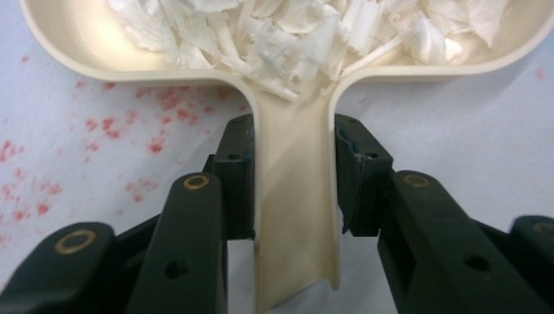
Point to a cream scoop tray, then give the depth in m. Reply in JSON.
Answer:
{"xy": [297, 216], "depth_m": 0.100}

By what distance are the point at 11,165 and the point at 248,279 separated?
105 mm

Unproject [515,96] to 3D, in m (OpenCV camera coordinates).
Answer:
(0.090, -0.023, 0.106)

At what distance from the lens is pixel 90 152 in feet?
0.366

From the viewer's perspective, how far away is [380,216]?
0.254 ft

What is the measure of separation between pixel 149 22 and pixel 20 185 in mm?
83

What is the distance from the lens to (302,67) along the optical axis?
0.096m

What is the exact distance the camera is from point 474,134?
10.7 centimetres

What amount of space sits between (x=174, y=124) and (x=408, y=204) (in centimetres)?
8.7

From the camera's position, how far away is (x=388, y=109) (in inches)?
4.26

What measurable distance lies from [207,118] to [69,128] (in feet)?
0.180

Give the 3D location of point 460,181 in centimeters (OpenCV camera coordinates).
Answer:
(7.0, 0.9, 10.8)

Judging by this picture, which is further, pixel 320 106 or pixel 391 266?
pixel 320 106

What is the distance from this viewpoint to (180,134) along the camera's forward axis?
0.111 m

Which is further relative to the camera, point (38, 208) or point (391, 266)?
point (38, 208)

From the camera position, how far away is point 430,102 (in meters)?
0.108

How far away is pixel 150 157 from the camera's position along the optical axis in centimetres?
11.1

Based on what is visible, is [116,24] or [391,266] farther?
[116,24]
